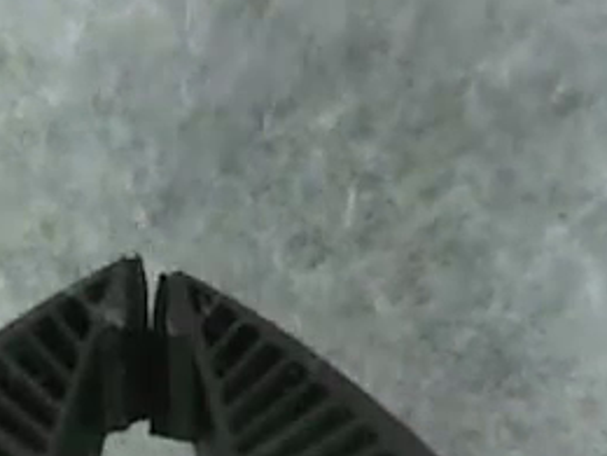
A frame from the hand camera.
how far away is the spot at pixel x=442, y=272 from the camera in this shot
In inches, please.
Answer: Around 6.9in.
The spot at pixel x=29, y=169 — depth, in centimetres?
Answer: Estimated at 17.0cm.
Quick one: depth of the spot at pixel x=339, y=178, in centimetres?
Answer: The camera is 17.4cm from the spot at pixel x=339, y=178.
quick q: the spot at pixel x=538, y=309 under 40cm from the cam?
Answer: yes
